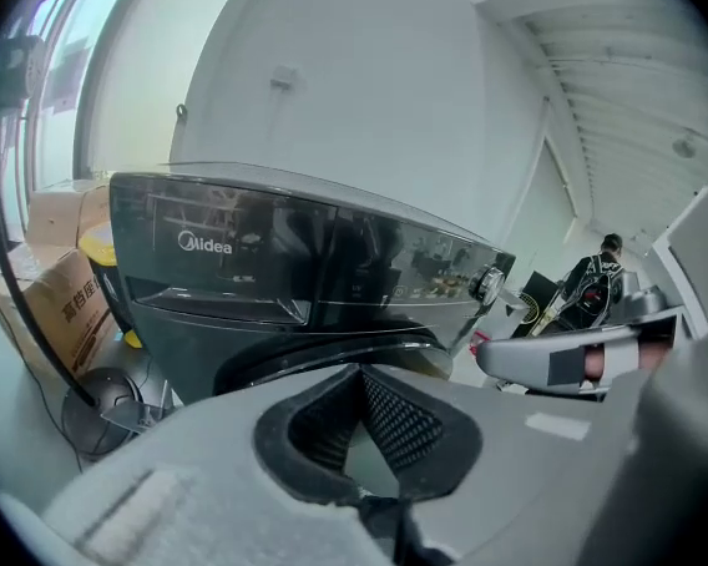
The depth of pixel (301,311) is 181 mm.
Between pixel (481,307) and pixel (236,287), the one that lies farther from the camera is pixel (481,307).
Measured from the camera, pixel (259,334) is 184 mm away.
From the lens, pixel (261,368) is about 207 mm away.
